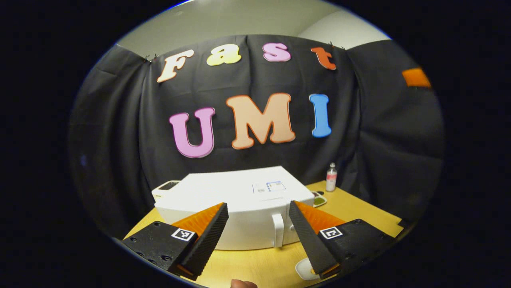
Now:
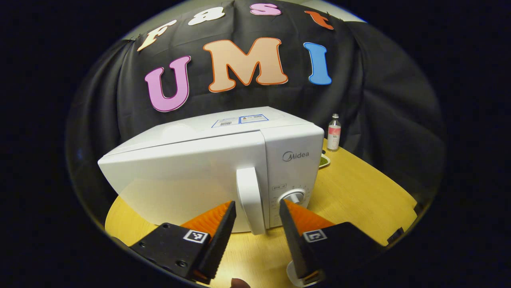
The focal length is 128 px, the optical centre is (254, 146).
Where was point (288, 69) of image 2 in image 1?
[296, 124]
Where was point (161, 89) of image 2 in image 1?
[187, 136]
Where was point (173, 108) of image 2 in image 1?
[199, 155]
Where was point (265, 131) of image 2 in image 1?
[285, 197]
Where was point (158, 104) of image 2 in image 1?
[184, 149]
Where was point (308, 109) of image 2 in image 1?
[311, 158]
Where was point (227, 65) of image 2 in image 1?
[247, 124]
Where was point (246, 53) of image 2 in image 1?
[262, 111]
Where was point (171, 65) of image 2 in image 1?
[196, 113]
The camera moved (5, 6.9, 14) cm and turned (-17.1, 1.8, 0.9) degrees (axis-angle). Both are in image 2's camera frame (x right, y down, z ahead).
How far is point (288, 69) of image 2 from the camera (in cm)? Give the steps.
Same point in image 1: (296, 124)
Lens distortion: too large to triangulate
Estimated depth ≈ 44.3 cm
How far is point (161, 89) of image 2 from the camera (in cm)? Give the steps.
Same point in image 1: (187, 136)
Lens distortion: too large to triangulate
Estimated depth ≈ 41.9 cm
